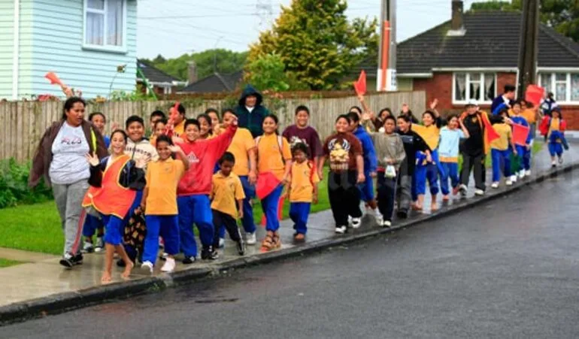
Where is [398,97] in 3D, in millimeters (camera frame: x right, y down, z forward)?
(3437, -2268, 35781)

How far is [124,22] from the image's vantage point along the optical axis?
101 feet

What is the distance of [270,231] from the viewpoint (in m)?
14.2

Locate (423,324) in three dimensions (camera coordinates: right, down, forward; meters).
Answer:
(1.09, 1.26, 9.27)

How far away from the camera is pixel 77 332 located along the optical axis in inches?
361

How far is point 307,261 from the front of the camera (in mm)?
13594

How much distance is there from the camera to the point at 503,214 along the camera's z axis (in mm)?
18719

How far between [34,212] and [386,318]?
8.79 m

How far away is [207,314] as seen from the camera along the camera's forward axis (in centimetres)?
989

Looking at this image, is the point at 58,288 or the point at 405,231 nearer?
the point at 58,288

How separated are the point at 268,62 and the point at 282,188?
25184 mm

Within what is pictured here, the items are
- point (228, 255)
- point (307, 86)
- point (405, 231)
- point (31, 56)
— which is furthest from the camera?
point (307, 86)

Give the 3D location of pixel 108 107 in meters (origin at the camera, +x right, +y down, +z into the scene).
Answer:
(-3.43, -1.18, 21.59)

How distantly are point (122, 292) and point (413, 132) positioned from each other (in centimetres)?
807

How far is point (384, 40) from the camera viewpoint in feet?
108

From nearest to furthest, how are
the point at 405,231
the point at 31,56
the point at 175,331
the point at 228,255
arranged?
the point at 175,331 → the point at 228,255 → the point at 405,231 → the point at 31,56

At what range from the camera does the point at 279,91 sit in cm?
3359

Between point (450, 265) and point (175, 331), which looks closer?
point (175, 331)

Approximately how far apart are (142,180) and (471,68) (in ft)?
149

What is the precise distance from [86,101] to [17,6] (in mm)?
7613

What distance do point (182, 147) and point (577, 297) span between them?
4779 mm

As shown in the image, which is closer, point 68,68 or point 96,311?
point 96,311

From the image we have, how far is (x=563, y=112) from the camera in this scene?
55.8 m
